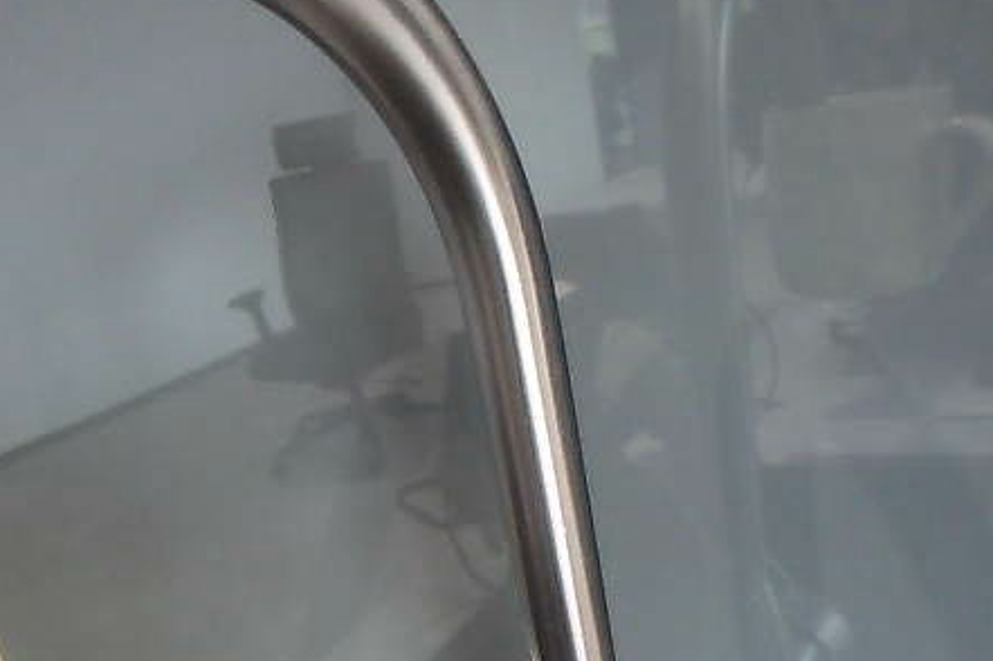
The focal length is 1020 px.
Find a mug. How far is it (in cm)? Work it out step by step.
Pixel: (881, 174)
Endpoints: (877, 90), (900, 293)
Apparent span = sqrt((900 - 877)^2 + (293 - 90)^2) = 204 px
Real span ≈ 5.3 cm
Distance = focal length * real span / apparent span = 1020 * 5.3 / 204 = 26.5 cm
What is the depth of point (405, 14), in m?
0.21
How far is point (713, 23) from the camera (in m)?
0.27
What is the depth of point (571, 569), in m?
0.28
